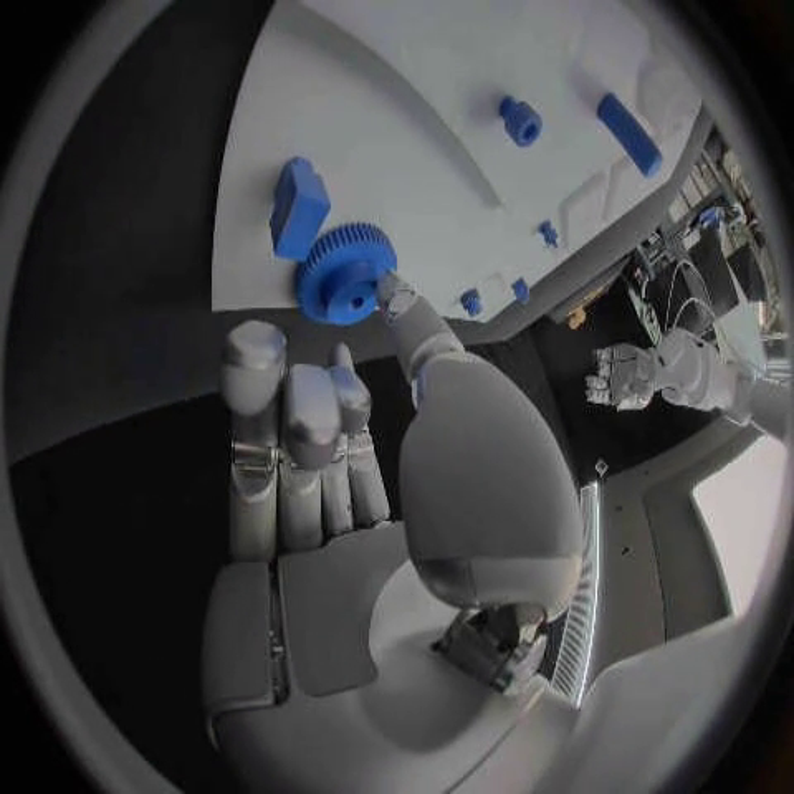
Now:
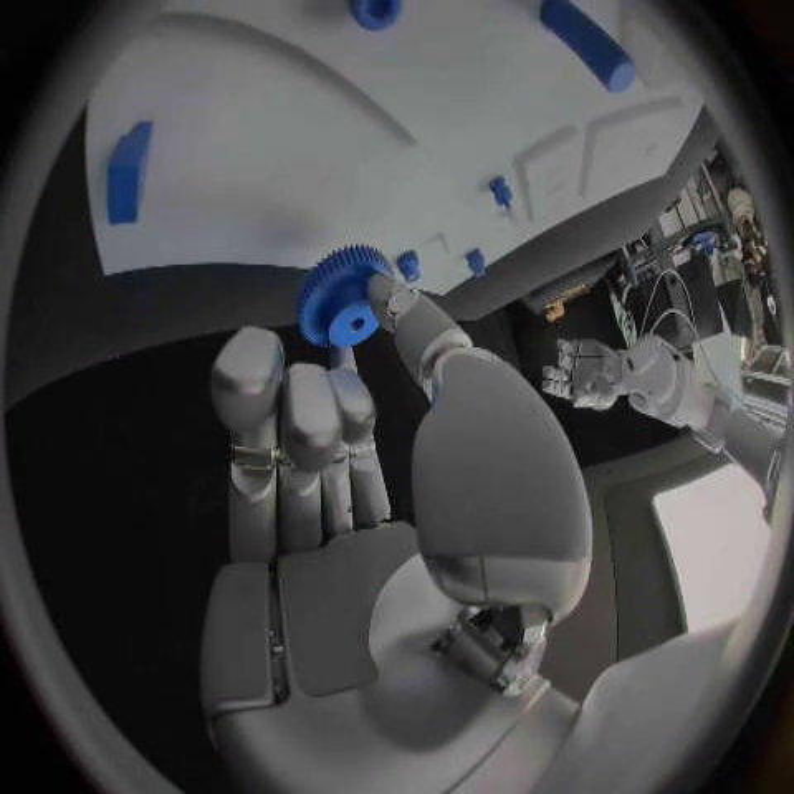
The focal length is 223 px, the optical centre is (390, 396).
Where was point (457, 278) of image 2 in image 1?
[502, 306]
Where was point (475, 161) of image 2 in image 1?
[533, 213]
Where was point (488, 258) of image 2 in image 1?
[530, 285]
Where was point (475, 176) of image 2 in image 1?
[530, 222]
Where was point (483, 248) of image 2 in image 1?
[527, 277]
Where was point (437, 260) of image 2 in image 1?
[490, 293]
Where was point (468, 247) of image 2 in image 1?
[515, 278]
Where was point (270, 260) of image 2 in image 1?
hidden
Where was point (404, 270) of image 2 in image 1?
[468, 307]
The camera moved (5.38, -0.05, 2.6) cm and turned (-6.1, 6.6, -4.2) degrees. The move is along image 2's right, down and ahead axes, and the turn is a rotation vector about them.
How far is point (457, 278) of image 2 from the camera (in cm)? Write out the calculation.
In image 1: (502, 306)
Lens distortion: too large to triangulate
Depth ≈ 30.7 cm
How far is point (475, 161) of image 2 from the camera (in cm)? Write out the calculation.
In image 1: (533, 213)
Lens distortion: too large to triangulate
Depth ≈ 11.3 cm
